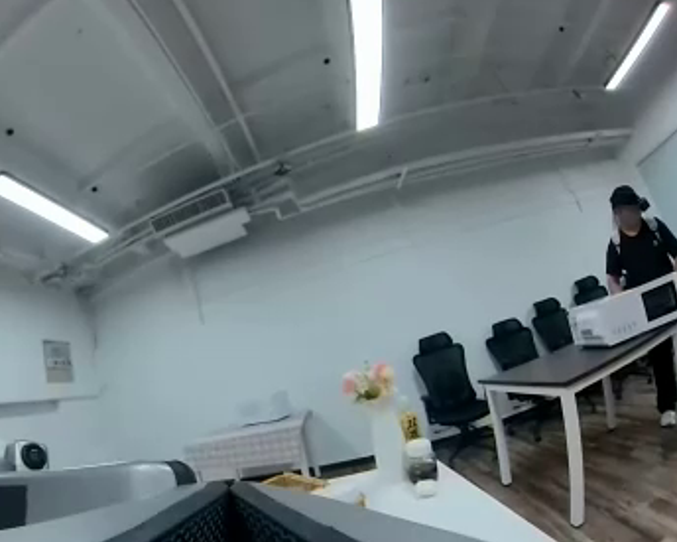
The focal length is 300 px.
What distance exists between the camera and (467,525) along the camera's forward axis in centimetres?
43.8

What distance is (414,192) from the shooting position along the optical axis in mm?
3797

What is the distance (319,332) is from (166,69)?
2760 millimetres

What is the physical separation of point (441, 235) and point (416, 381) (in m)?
1.648

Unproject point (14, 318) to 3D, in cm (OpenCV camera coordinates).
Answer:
(-331.3, 32.9, 186.8)

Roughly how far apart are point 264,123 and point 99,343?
350.7 centimetres

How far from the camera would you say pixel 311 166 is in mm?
3449

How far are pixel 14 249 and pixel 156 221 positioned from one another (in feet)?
5.273

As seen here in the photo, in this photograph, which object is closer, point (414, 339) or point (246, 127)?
point (246, 127)

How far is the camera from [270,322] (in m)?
3.229

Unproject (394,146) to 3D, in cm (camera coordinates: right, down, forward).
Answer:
(69.6, -144.4, 363.9)

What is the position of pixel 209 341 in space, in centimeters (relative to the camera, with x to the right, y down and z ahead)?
(-145.7, 80.0, 312.4)

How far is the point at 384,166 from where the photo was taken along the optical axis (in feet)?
11.675

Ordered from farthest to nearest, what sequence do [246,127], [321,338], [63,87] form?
[321,338], [246,127], [63,87]

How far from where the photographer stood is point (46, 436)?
5.723 ft

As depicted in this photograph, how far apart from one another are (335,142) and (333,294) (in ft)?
5.373

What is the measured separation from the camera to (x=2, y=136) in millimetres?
1326

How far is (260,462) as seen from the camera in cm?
186.3

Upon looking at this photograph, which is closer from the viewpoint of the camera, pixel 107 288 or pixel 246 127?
pixel 246 127

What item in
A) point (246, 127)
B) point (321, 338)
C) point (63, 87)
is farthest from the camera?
point (321, 338)

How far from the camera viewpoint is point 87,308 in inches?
123.88

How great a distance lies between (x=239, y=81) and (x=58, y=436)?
4121 millimetres

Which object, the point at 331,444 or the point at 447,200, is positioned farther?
the point at 447,200
